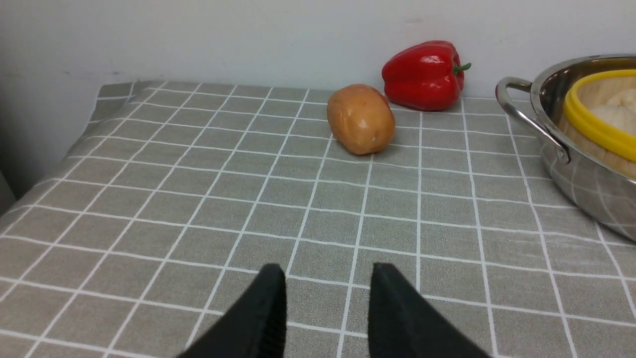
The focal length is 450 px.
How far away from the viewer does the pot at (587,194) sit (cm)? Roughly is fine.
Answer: The pot at (587,194) sits about 33 cm away.
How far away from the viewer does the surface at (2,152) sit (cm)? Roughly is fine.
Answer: The surface at (2,152) sits about 65 cm away.
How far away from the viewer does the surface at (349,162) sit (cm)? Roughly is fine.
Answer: The surface at (349,162) sits about 42 cm away.
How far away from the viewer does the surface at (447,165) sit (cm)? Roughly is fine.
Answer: The surface at (447,165) sits about 41 cm away.
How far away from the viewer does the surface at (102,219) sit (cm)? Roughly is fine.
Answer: The surface at (102,219) sits about 35 cm away.
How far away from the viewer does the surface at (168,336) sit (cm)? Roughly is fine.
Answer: The surface at (168,336) sits about 27 cm away.
